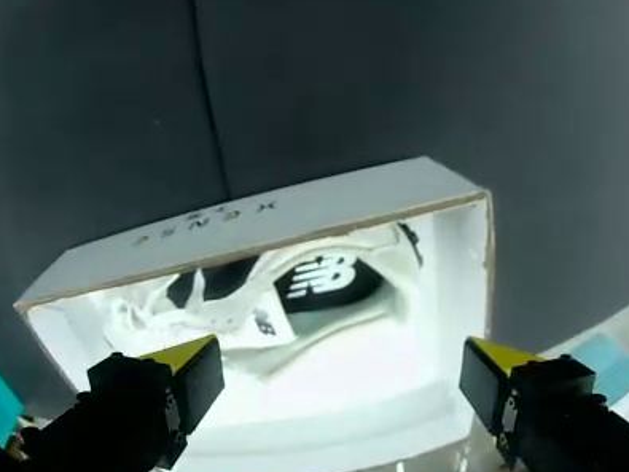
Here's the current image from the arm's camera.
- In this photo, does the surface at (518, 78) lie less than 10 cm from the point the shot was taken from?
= No.
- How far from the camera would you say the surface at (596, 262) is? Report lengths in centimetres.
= 33.5
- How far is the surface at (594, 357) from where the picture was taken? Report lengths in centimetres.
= 146.0
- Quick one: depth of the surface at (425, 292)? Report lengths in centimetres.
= 32.1
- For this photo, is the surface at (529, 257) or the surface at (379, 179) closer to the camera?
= surface at (379, 179)
